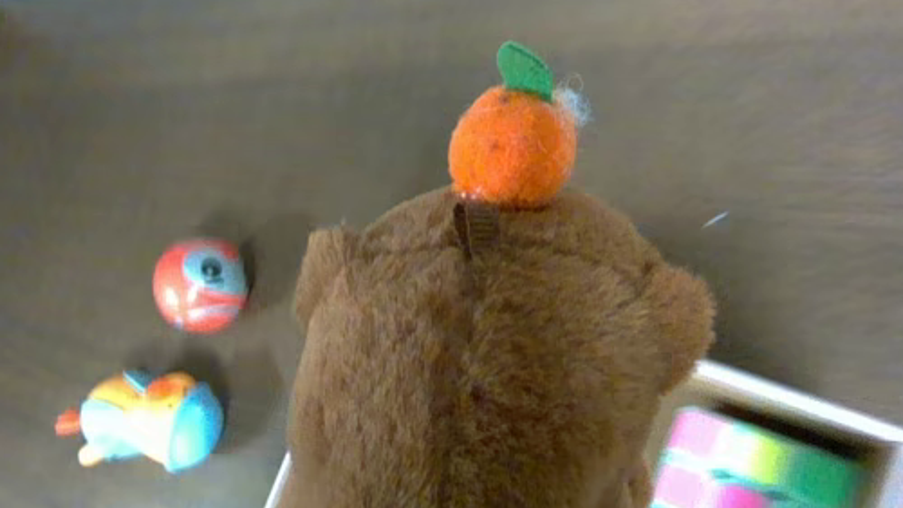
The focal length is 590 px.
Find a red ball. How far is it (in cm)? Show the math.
Location: (197, 281)
Edge pixels: (154, 285), (246, 285)
Apparent size = 246 − 154 = 92 px
Real size ≈ 5.6 cm
Depth = focal length × real size / apparent size = 590 × 5.6 / 92 = 35.9 cm
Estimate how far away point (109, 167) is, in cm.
52.8
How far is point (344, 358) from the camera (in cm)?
8.3
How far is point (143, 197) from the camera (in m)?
0.49
